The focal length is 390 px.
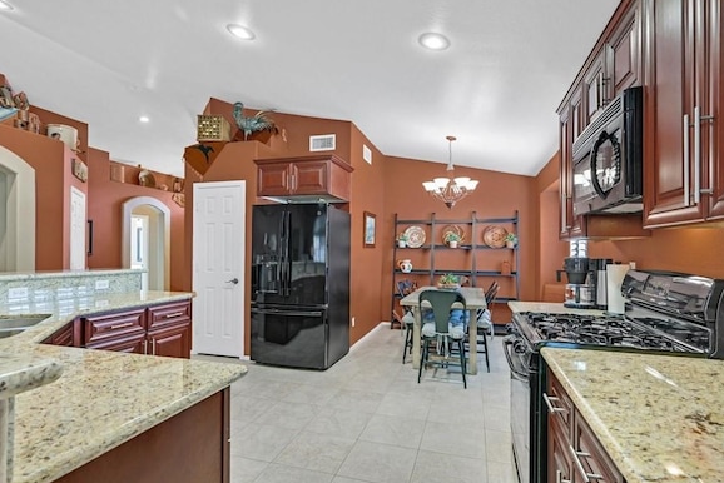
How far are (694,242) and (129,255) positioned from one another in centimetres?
774

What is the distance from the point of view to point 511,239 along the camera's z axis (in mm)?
5916

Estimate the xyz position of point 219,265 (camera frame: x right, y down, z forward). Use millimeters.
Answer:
(-1692, 294, 4618)

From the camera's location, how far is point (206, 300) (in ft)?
15.3

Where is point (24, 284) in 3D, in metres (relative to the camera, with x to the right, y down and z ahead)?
(-2.33, 0.30, 2.67)

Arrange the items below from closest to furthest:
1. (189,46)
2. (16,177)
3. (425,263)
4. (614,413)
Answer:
(614,413) → (189,46) → (16,177) → (425,263)

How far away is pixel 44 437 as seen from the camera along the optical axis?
783 mm

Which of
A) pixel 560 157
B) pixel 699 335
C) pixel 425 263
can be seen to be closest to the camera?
pixel 699 335

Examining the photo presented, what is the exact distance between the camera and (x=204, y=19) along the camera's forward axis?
2.97 metres

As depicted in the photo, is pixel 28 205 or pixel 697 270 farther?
pixel 28 205

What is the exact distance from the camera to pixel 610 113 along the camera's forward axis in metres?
1.64

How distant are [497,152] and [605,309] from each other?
2883 mm

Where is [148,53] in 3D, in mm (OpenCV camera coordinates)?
(-2062, -1817, 3789)

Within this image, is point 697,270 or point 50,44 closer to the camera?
point 697,270

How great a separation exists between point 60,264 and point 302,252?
295 centimetres

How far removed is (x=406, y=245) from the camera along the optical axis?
6323 millimetres

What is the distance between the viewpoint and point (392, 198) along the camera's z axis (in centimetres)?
646

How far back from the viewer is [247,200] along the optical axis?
4.57 meters

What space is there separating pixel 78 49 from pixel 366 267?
4.04m

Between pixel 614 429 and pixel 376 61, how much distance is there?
284cm

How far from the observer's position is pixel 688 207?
118 cm

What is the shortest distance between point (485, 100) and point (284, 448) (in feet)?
10.1
